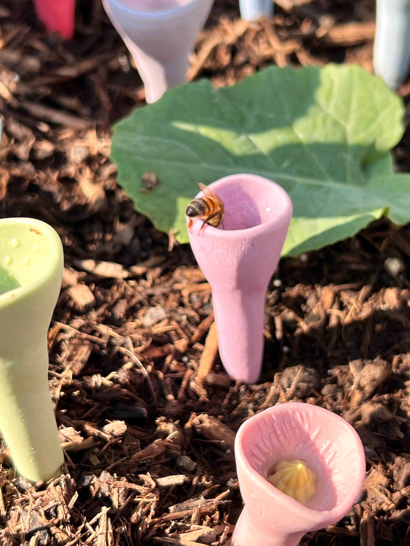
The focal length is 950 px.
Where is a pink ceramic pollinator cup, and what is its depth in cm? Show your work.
Position in the image: (242, 264)
Opposite edges: (235, 377), (247, 174)
Apparent size = sqrt((247 - 235)^2 + (377 - 174)^2) = 203 px
Real size ≈ 4.5 cm
Distance from the camera = focal length * real size / apparent size = 950 * 4.5 / 203 = 21.1 cm
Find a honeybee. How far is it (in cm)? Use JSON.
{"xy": [206, 208], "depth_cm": 19.6}
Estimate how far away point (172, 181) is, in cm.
26.6
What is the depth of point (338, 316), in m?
0.249
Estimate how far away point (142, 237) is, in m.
0.279
